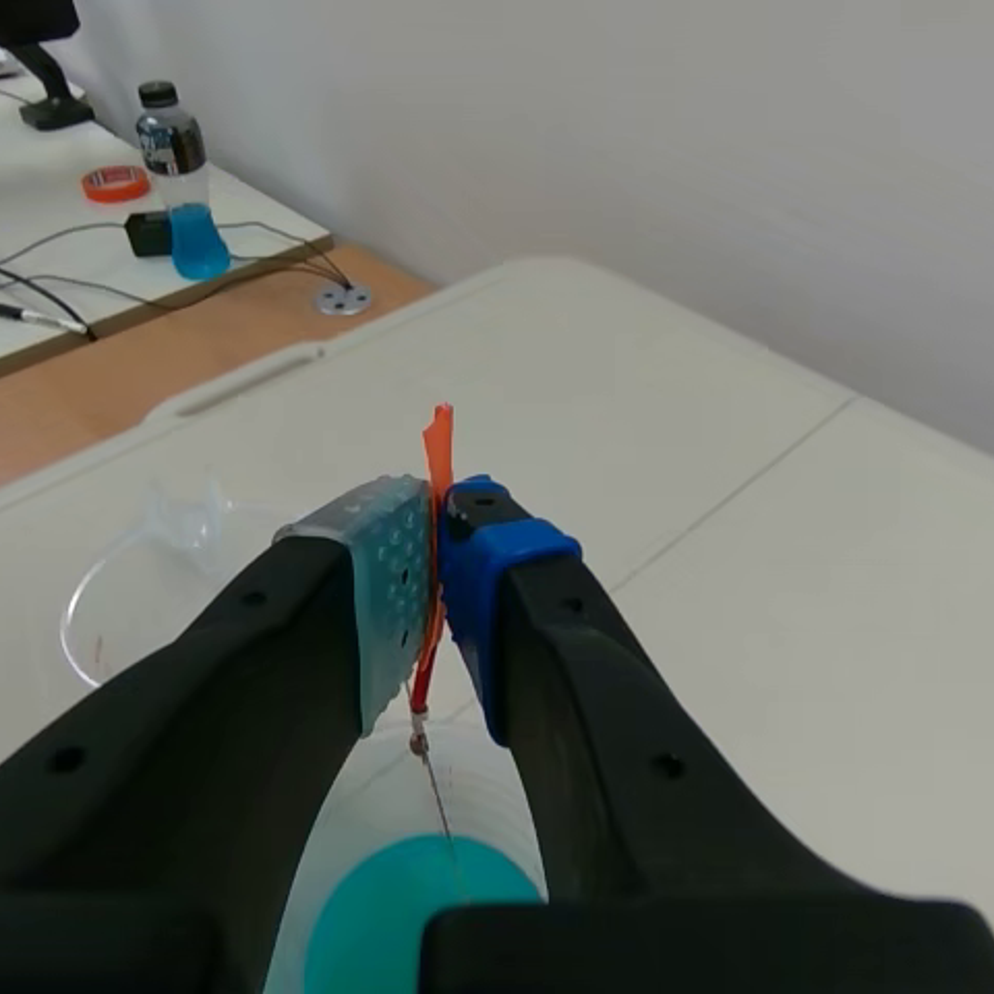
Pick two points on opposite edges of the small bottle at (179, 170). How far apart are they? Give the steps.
Actual size ~ 22.5 cm
Endpoints: (154, 82), (210, 277)
Size in the image = sqrt((210 - 154)**2 + (277 - 82)**2) = 203 px
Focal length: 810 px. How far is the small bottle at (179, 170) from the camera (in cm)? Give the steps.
Depth = focal length * actual size / size in the image = 810 * 22.5 / 203 = 89.8 cm
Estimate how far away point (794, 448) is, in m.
0.48
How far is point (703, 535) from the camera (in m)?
0.43
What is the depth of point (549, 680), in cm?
8.2
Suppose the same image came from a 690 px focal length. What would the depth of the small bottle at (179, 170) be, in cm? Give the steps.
Depth = focal length * actual size / size in the image = 690 * 22.5 / 203 = 76.5 cm
